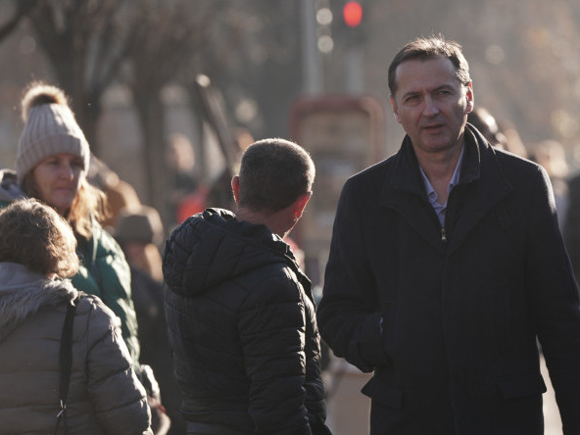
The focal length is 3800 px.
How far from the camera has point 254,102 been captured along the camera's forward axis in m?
67.9

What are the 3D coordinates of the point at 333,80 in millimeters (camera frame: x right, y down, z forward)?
(828, -2597, 72261)

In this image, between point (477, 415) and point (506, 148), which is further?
point (506, 148)

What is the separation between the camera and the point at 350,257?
405 inches

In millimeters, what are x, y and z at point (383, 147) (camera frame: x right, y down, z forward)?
(1062, -796, 43177)

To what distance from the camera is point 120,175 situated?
52336 millimetres

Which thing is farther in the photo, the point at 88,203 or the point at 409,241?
the point at 88,203

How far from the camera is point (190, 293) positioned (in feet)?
33.7

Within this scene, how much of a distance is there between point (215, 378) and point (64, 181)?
287cm

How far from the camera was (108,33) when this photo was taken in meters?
33.2

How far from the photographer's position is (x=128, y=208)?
2376cm

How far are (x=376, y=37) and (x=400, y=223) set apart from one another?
215 feet

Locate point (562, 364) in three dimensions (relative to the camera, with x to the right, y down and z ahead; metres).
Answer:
(0.72, 0.39, 9.98)

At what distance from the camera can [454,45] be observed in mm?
10399

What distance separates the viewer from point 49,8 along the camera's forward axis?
2935 centimetres

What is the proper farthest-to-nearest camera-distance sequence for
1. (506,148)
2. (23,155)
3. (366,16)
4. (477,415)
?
1. (366,16)
2. (506,148)
3. (23,155)
4. (477,415)

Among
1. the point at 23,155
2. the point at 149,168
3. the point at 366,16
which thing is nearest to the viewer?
the point at 23,155

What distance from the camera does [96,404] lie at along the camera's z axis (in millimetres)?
10291

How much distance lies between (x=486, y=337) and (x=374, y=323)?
0.35 meters

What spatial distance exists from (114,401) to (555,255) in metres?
1.27

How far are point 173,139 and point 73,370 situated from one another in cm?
3877

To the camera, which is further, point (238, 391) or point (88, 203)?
point (88, 203)

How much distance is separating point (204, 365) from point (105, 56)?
930 inches
